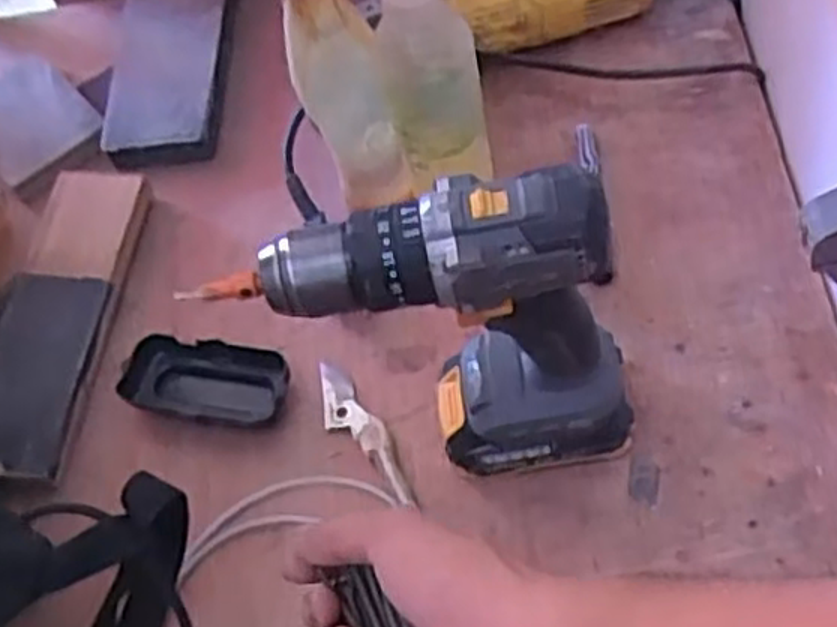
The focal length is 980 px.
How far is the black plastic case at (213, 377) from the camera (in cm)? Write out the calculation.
Edge pixels: (122, 367), (287, 397)
Real size ≈ 11.1 cm
Size in the image = √((287 − 122)² + (397 − 367)²) = 168 px
Distance from the camera = focal length × real size / size in the image = 980 × 11.1 / 168 = 64.8 cm
